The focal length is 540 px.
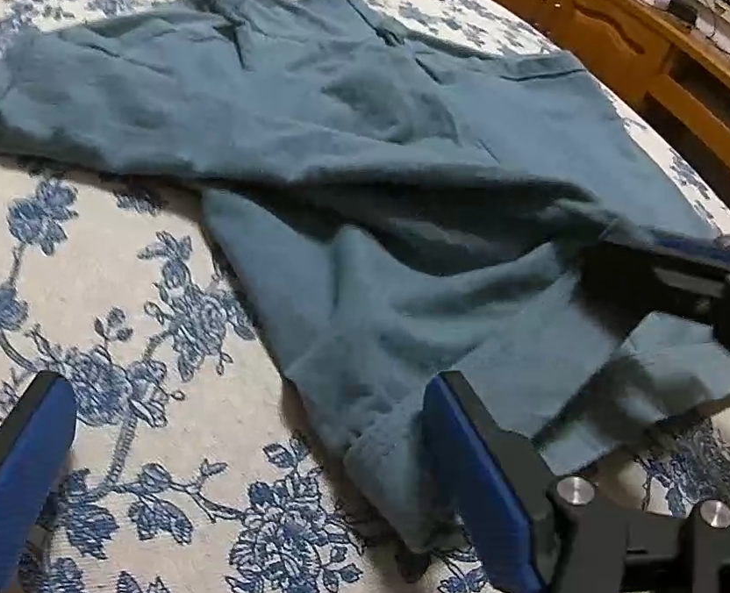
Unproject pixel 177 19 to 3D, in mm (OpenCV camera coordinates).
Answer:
(-97, -151, 255)

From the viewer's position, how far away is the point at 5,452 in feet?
0.242

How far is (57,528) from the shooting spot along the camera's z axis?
100 millimetres

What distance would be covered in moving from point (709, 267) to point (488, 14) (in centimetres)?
39.2

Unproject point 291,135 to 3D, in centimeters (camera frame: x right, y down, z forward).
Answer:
(-2.5, -5.6, 18.3)

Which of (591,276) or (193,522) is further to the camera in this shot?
(591,276)

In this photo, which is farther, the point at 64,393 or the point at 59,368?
the point at 59,368

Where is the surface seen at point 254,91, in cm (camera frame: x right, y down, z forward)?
(-4.6, -8.9, 22.0)

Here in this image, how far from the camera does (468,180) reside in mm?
172

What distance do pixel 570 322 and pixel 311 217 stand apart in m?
0.090

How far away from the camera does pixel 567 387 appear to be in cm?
13.6

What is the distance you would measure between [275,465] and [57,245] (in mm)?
94

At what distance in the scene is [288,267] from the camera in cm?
16.3

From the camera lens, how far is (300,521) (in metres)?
0.123

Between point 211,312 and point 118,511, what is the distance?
0.211 ft

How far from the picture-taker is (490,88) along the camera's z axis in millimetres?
303

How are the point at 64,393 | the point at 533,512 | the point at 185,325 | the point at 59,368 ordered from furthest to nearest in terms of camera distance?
1. the point at 185,325
2. the point at 59,368
3. the point at 64,393
4. the point at 533,512

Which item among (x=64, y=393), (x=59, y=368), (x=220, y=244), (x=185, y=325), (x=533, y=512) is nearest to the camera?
(x=533, y=512)

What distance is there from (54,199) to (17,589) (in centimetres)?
12.6

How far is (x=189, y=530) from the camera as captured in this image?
112 millimetres

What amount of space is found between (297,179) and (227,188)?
0.024 m

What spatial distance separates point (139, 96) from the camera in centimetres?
17.5
